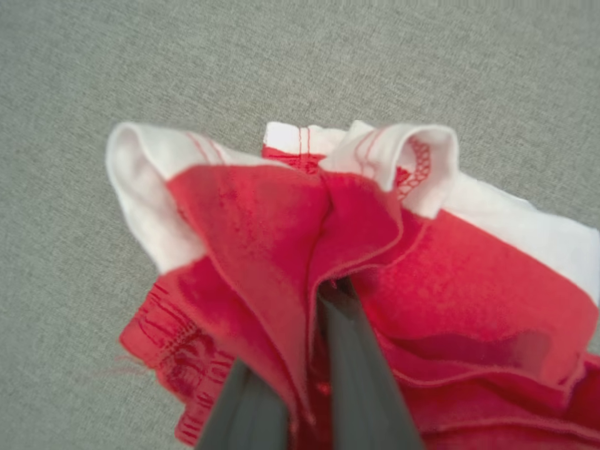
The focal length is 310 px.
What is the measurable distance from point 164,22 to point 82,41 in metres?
0.045

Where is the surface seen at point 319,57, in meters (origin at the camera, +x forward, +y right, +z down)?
(0.148, 0.010, -0.081)

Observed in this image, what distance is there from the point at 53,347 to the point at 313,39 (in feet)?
0.665

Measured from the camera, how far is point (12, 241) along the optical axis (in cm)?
15.5

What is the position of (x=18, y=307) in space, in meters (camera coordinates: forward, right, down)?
(0.155, -0.147, 0.043)

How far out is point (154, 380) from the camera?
0.147 metres

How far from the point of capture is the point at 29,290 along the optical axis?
15.4 centimetres

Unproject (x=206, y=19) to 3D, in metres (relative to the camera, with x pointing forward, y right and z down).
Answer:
(0.152, -0.047, -0.104)

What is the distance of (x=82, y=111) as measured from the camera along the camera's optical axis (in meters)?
0.153

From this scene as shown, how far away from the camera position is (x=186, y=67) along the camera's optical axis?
0.495 ft

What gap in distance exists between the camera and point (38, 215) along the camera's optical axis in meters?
0.154

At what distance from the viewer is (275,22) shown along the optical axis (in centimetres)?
15.1

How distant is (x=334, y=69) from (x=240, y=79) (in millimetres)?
46

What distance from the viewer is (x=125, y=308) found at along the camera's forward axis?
0.149 metres

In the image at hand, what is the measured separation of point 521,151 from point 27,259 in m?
0.248

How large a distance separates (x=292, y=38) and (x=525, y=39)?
4.50 inches

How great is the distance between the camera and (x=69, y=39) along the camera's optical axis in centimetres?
15.6
